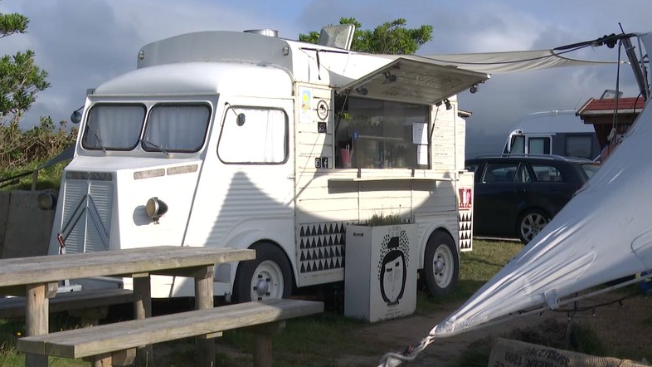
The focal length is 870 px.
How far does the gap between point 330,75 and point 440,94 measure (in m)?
1.66

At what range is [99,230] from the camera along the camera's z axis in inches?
295

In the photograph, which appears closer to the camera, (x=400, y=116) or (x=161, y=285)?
(x=161, y=285)

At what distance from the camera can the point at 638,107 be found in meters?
12.7

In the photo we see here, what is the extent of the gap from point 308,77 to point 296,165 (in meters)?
0.91

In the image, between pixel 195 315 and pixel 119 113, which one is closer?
pixel 195 315

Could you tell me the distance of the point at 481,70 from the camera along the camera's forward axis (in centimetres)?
1009

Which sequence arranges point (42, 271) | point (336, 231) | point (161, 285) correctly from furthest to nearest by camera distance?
1. point (336, 231)
2. point (161, 285)
3. point (42, 271)

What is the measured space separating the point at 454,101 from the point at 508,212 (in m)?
5.16

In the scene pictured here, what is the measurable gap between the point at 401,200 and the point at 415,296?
111 cm

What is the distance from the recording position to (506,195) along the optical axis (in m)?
15.4

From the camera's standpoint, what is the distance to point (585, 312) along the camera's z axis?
30.4ft

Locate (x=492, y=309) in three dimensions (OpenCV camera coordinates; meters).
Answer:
(0.90, 0.68, 4.74)

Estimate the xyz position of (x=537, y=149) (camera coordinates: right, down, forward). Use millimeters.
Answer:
(4916, -799, 20250)

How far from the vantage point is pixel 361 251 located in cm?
882

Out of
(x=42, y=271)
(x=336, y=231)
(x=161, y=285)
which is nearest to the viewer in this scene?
(x=42, y=271)

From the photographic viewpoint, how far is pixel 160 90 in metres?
8.30

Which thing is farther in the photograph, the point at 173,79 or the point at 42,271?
the point at 173,79

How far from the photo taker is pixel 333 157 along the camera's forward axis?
8883mm

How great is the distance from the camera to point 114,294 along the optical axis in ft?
23.4

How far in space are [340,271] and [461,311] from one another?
422 centimetres

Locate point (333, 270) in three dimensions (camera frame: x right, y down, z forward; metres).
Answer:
(0.08, 0.88, 8.88)

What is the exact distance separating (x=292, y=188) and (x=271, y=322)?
7.78ft
